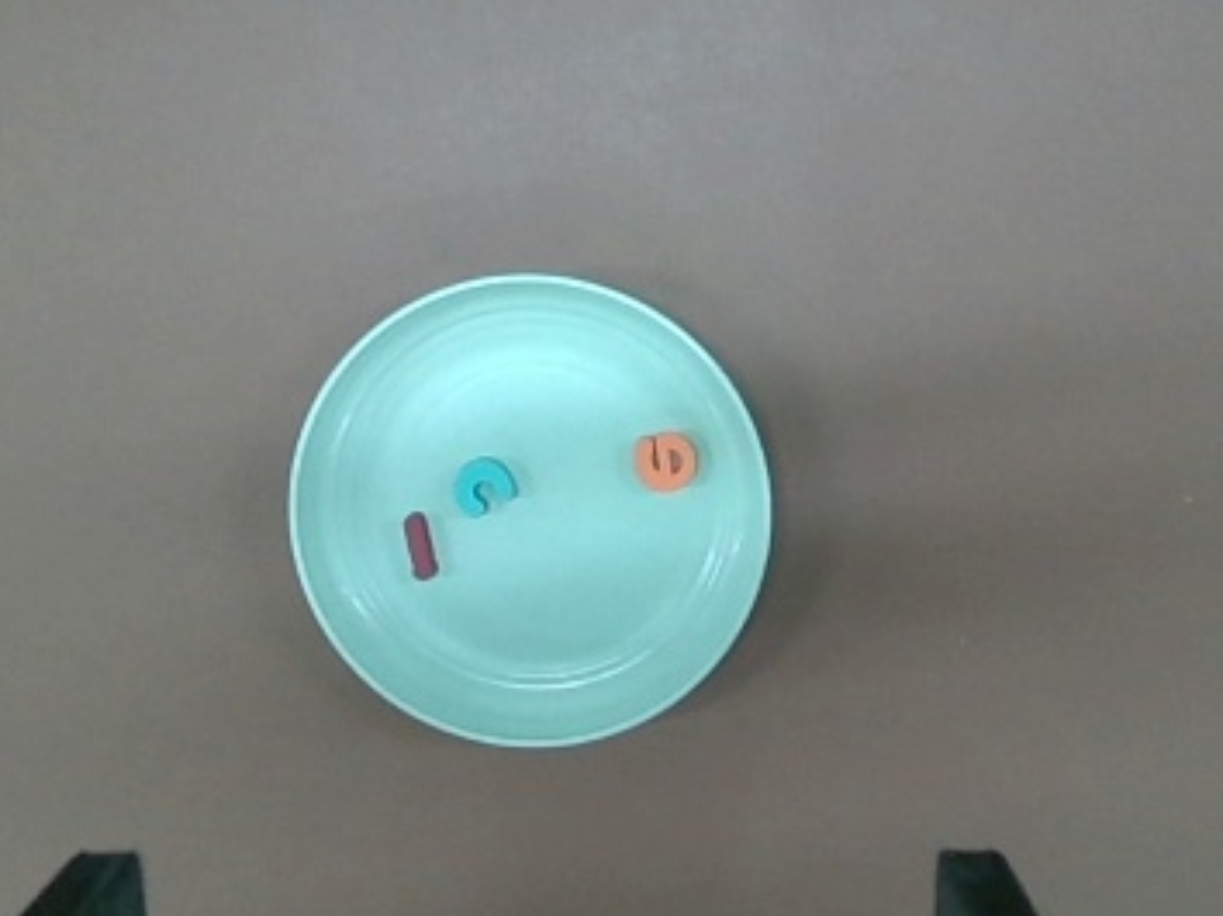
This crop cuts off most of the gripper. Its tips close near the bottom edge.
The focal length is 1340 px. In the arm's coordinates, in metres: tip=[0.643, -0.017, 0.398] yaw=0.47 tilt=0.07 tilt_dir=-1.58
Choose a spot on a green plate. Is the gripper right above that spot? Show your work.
Green plate: at (551, 655)
Going straight down, the gripper lands at: (636, 377)
Offset right in the image ≈ -0.040 m
Offset up in the image ≈ -0.120 m
Image right, in the arm's axes = (cos(yaw), sin(yaw)) = (cos(0.47), sin(0.47)) = (0.892, 0.453)
Image up, in the arm's axes = (-sin(yaw), cos(yaw)) = (-0.453, 0.892)
Move = offset right · image right + offset up · image up = -0.040 · (0.892, 0.453) + (-0.120) · (-0.453, 0.892) = (0.019, -0.125) m
New position = tip + move = (0.643, -0.017) + (0.019, -0.125) = (0.662, -0.142) m
Distance to move = √(0.019² + (-0.125)²) = 0.126 m
Lined up (within 0.02 m)? 0.126 ≥ 0.02, so no
